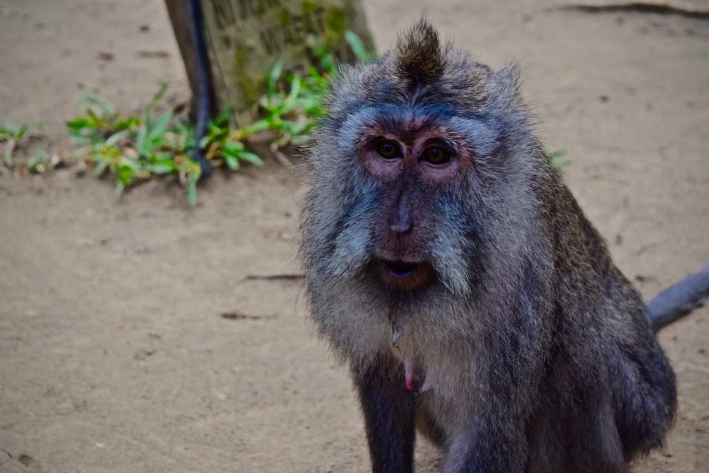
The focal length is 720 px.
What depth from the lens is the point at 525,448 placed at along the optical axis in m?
2.54

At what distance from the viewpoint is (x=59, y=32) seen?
770cm

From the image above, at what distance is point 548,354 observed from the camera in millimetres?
2538

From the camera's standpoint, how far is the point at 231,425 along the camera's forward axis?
11.7 ft

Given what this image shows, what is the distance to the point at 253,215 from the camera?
5.19 meters

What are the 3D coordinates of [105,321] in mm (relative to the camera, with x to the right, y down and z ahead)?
(-1448, 494, 4187)

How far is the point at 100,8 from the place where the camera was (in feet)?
27.6

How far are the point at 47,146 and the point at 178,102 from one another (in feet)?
3.92

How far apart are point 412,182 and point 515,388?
0.80m

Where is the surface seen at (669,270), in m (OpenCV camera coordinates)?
(2.04, 0.22, 4.64)

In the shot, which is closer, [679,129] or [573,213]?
[573,213]

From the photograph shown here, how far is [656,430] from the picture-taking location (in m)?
2.92

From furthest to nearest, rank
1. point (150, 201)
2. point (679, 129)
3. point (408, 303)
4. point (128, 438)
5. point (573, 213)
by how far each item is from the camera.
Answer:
point (679, 129), point (150, 201), point (128, 438), point (573, 213), point (408, 303)

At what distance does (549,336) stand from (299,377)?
1.76 metres

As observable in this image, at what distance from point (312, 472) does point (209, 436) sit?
0.56m

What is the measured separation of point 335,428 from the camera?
3582 mm

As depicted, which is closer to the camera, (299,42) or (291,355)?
(291,355)

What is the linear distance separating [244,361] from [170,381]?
415mm

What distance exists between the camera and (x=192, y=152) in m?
5.56

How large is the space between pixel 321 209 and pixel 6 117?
4.63 metres

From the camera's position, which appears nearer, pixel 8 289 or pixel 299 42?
pixel 8 289

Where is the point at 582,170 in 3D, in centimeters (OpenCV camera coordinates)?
(182, -53, 570)

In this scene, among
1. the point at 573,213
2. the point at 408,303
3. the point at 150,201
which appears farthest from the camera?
the point at 150,201
